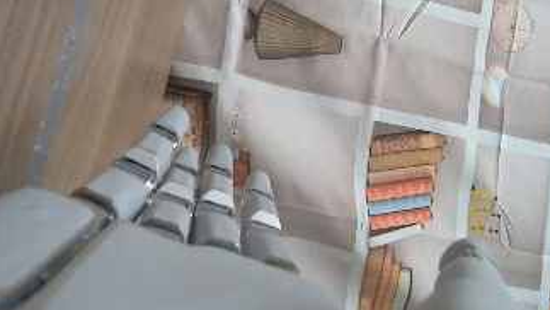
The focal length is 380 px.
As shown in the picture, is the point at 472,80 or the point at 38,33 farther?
the point at 472,80

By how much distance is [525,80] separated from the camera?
55.2cm

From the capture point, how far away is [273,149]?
504 millimetres

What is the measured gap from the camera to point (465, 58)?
542mm

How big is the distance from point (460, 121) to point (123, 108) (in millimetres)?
448

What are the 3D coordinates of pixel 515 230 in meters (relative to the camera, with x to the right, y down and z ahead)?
(0.348, 0.102, 0.551)

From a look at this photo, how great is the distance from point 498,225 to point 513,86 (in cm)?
18.8

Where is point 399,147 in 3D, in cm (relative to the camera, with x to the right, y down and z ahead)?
(17.4, -1.0, 53.3)

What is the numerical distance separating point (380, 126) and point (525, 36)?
24.9 centimetres

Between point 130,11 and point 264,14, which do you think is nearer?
point 130,11

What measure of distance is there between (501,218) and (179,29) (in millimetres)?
512

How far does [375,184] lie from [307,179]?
0.331 feet

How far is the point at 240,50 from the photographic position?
0.507 m

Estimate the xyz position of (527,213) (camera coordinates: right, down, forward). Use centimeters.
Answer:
(36.6, 7.9, 55.3)

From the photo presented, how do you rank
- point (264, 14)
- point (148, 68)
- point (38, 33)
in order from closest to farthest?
point (38, 33)
point (148, 68)
point (264, 14)

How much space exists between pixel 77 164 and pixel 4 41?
12.5 centimetres

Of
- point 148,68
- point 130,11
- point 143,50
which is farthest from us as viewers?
point 148,68

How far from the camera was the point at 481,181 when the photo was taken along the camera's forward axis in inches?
21.46

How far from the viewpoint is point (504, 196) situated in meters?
0.549

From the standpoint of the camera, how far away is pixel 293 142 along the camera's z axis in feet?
1.675

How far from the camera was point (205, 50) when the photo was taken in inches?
19.65

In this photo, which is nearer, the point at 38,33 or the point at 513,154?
the point at 38,33

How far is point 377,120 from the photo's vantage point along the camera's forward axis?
53.0 cm
